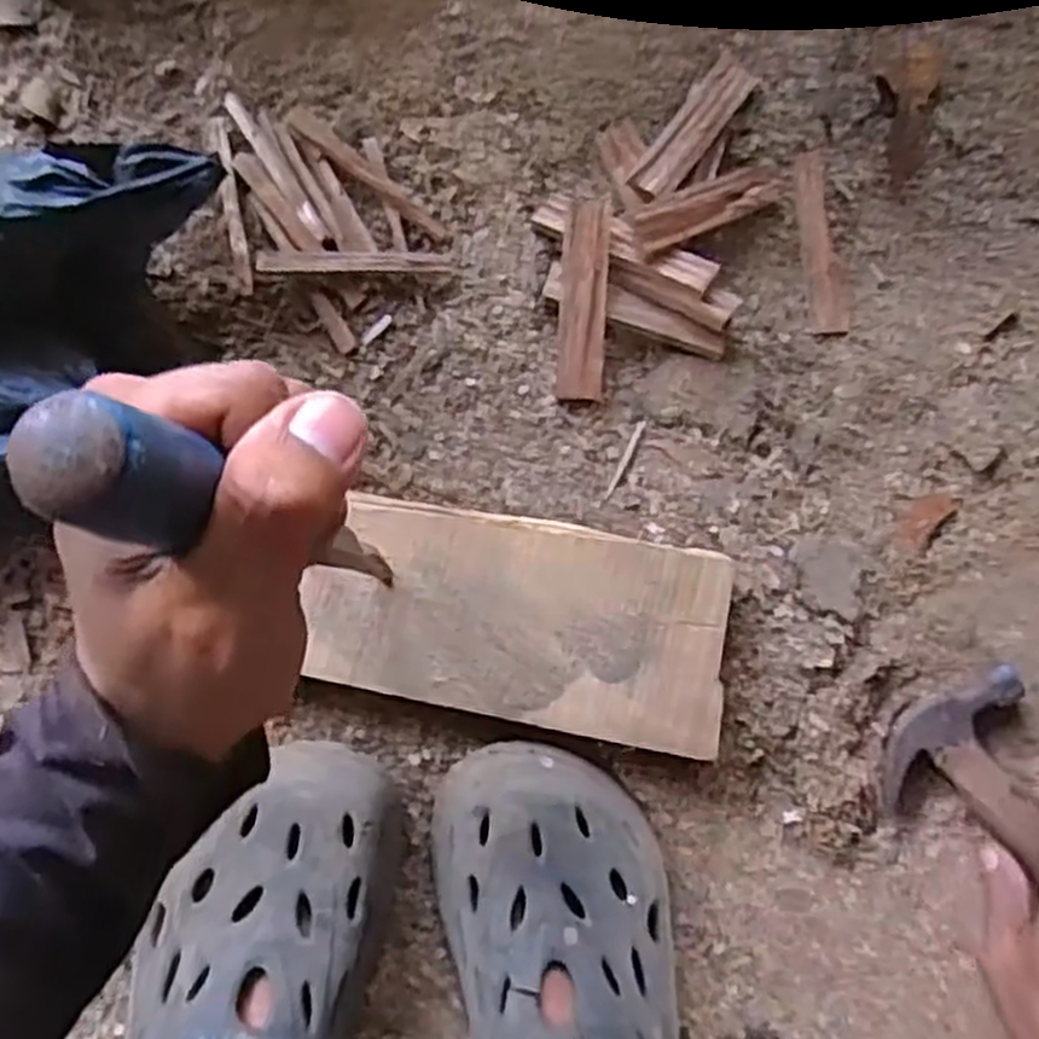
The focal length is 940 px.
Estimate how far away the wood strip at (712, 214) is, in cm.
56.5
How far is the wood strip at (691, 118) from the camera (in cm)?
57.0
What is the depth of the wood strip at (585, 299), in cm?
55.1
